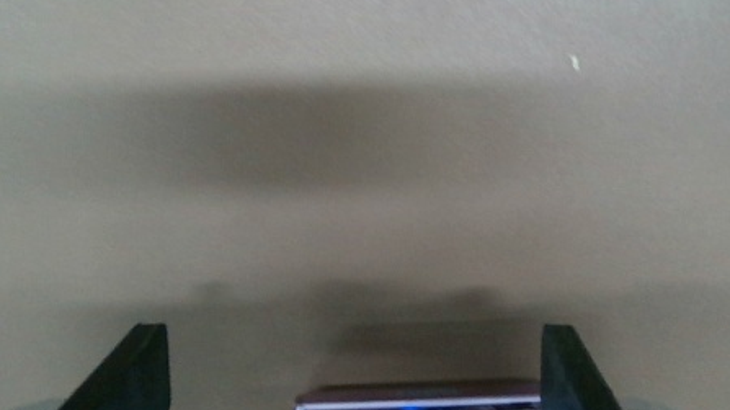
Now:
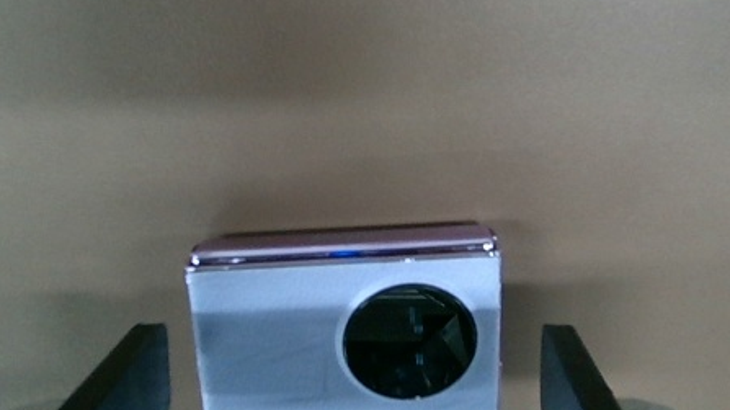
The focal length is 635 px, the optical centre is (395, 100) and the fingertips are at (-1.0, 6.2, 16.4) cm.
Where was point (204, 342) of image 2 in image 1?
out of view
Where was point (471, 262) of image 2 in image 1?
out of view
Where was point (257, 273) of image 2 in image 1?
out of view
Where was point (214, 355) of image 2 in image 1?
out of view
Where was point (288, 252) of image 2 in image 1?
[376, 406]
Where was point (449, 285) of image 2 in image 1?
out of view
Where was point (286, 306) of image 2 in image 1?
out of view
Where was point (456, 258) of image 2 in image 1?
out of view
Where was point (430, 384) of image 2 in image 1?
out of view
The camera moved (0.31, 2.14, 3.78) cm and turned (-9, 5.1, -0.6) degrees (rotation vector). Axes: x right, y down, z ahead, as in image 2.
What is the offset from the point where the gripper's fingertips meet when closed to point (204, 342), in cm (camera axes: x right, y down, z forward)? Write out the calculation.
Match in image 1: out of view, so can't triangulate
Depth by eye ≈ 14.7 cm
Right of the camera = (x - centre x) × depth / focal length = (204 - 395) × 14.7 / 635 = -4.4 cm
Down from the camera = (y - centre y) × depth / focal length = (342 - 100) × 14.7 / 635 = 5.6 cm
Offset = (right, down, depth) - fingertips = (-4.4, 5.6, 14.7) - (-1.0, 6.2, 16.4) = (-3.4, -0.6, -1.7) cm
Would the fingertips close on that exact spot? maybe
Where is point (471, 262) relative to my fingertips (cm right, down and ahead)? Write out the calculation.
Match in image 1: out of view, so can't triangulate
Depth by eye ≈ 14.7 cm
Right of the camera = (x - centre x) × depth / focal length = (471 - 395) × 14.7 / 635 = 1.8 cm
Down from the camera = (y - centre y) × depth / focal length = (262 - 100) × 14.7 / 635 = 3.8 cm
Offset = (right, down, depth) - fingertips = (1.8, 3.8, 14.7) - (-1.0, 6.2, 16.4) = (2.8, -2.4, -1.7) cm
Would the fingertips close on that exact spot? no
